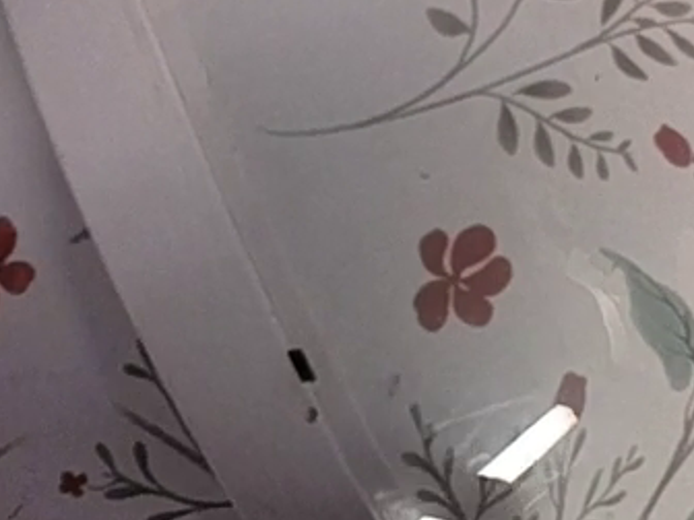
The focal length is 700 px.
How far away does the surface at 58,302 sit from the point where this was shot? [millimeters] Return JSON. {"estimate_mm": 90}
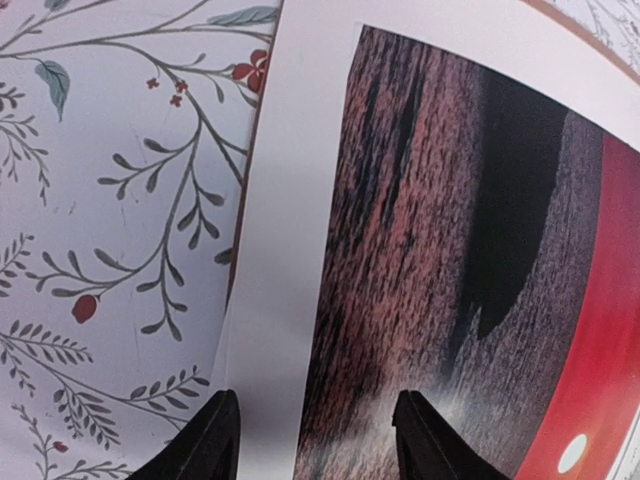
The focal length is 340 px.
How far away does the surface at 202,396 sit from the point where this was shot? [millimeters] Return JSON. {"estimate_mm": 96}
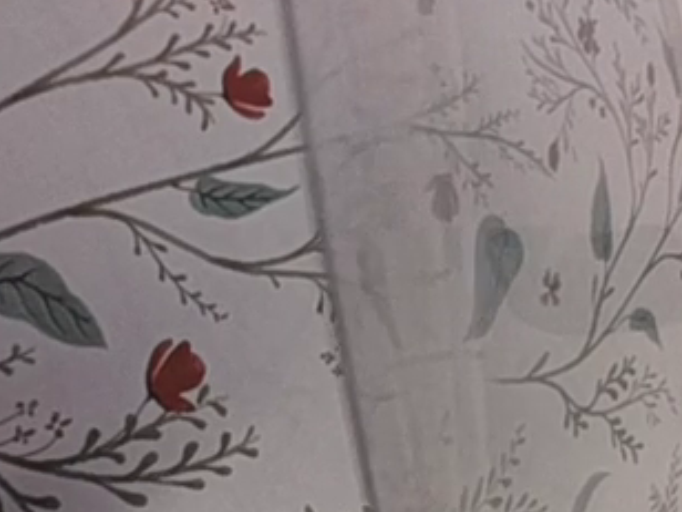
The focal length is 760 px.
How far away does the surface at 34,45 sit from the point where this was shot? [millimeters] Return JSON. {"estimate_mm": 110}
